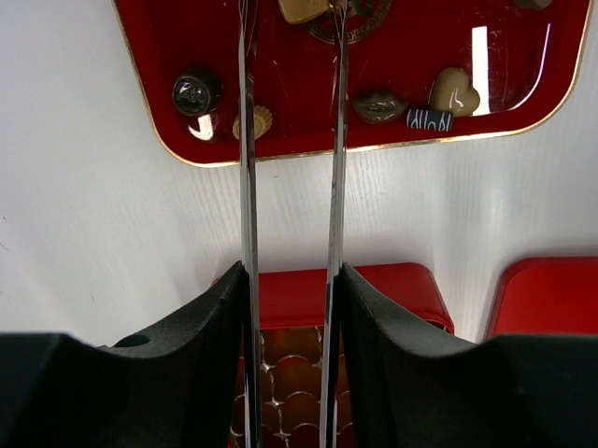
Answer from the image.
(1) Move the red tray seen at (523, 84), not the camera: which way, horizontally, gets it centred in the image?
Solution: left
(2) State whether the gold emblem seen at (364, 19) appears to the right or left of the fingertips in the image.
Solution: right
